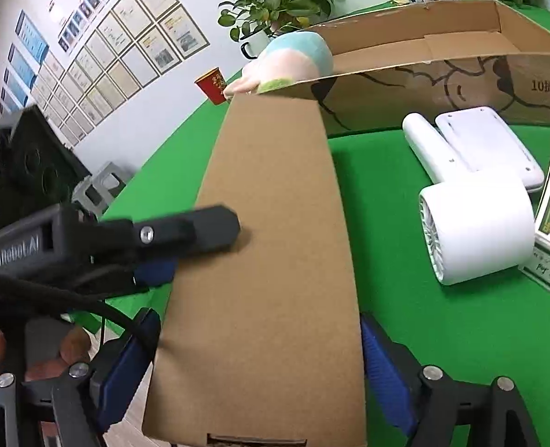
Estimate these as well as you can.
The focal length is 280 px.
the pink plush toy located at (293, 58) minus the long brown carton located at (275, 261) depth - 198 millimetres
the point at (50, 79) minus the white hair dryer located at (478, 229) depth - 1682 millimetres
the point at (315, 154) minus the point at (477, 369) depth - 72 millimetres
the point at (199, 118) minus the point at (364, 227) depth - 471 millimetres
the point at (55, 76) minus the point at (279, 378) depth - 1663 millimetres
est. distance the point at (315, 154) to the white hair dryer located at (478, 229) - 111 millimetres
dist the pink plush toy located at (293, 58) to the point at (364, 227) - 243 millimetres
